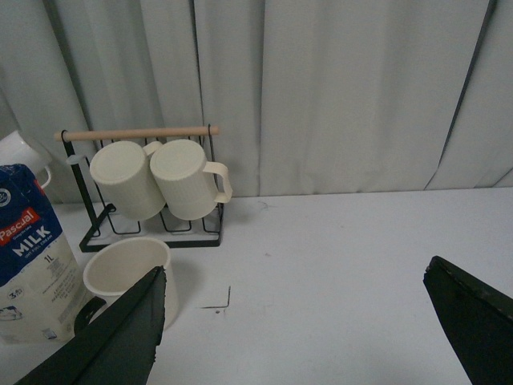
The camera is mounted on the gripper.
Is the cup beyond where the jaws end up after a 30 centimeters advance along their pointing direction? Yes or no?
No
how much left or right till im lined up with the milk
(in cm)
22.5 centimeters to the left
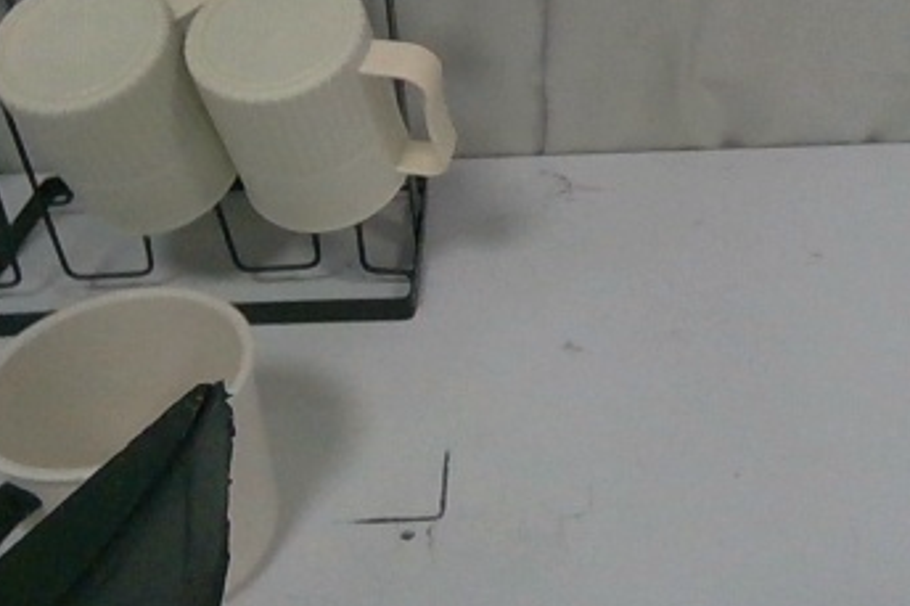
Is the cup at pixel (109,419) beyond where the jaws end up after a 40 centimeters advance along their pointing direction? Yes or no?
No
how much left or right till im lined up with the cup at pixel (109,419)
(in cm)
16.9 centimeters to the left
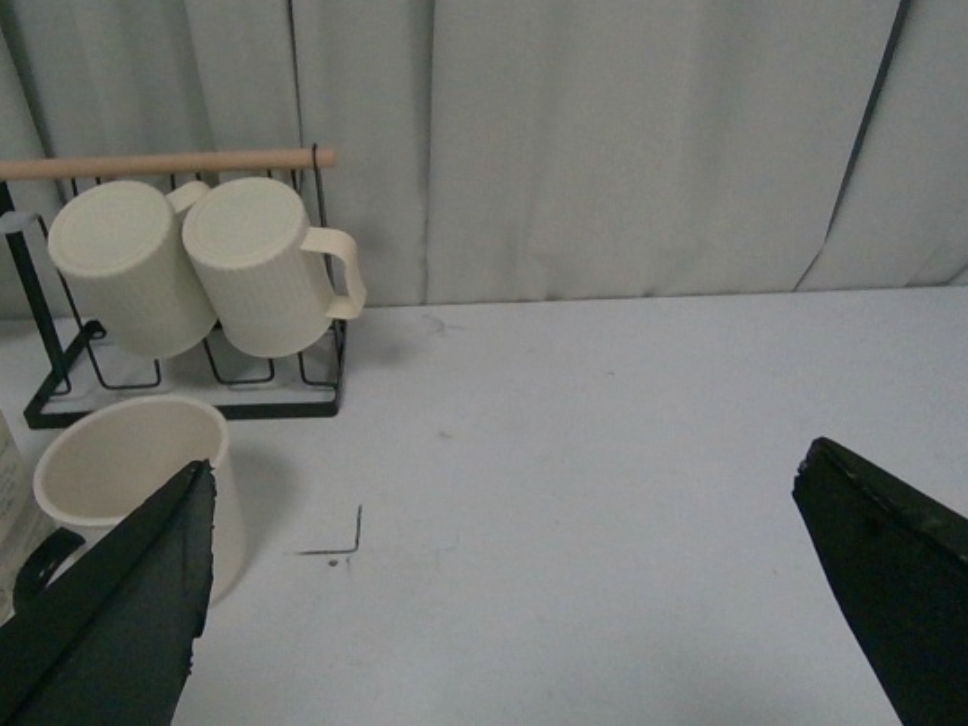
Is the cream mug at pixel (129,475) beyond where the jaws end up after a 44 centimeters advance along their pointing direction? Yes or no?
No
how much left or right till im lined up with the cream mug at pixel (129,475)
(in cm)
16.9 centimeters to the left
